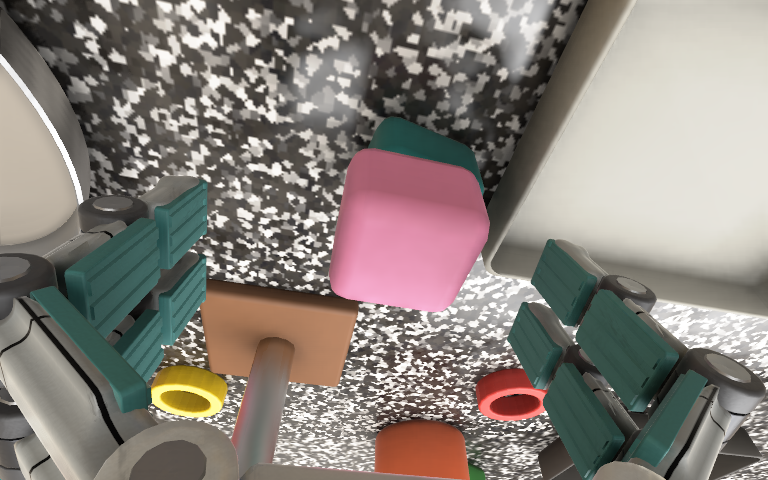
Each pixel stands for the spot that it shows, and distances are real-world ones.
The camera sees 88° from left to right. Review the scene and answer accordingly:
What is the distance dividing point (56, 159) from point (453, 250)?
190mm

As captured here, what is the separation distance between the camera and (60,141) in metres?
0.151

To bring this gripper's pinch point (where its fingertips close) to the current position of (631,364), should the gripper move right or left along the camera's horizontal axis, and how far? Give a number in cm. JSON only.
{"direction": "right", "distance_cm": 6.6}

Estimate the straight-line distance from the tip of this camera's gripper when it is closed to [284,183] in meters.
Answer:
0.079

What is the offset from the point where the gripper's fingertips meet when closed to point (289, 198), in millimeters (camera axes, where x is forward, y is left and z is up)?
(57, 45, 32)

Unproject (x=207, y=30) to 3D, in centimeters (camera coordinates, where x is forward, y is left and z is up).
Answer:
(15.2, 6.8, 8.0)

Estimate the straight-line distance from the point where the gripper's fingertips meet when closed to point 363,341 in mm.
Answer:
159

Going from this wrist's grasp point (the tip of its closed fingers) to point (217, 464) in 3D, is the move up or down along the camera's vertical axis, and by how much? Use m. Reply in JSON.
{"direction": "down", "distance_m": 0.016}

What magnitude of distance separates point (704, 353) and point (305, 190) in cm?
16.7

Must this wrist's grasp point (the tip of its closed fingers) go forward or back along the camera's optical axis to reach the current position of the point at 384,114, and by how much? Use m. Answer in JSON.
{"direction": "forward", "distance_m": 0.026}

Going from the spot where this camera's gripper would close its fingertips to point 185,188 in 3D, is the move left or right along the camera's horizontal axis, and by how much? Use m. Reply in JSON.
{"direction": "left", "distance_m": 0.056}

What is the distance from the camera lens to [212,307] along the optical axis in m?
0.249

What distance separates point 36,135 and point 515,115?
21.3 cm

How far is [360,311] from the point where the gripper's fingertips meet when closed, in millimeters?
127

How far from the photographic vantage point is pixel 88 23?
5.95 inches

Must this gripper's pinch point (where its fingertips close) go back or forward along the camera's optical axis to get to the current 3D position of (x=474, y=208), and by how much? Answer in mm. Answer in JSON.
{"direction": "back", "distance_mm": 25}

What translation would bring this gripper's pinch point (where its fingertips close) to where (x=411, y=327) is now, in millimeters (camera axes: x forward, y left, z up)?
(132, -23, -51)

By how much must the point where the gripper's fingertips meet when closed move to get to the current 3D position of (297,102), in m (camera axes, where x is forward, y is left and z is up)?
(0.022, 0.034, 0.070)

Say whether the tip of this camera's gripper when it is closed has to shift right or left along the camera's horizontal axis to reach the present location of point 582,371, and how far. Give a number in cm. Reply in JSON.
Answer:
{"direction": "right", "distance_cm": 6.7}

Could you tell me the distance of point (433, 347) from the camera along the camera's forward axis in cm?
29.7
